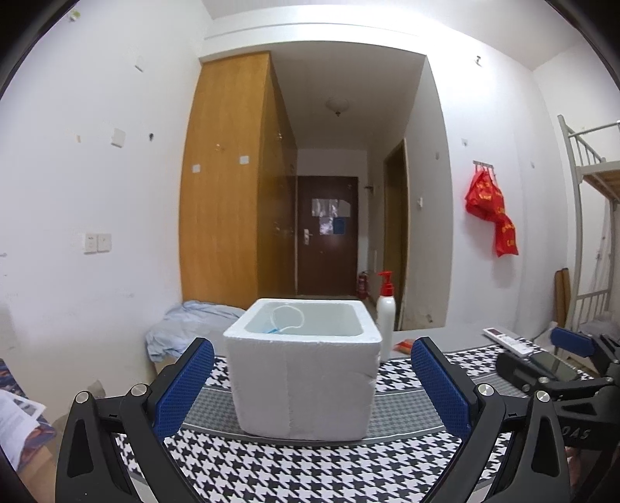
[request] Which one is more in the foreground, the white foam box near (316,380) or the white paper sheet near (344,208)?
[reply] The white foam box
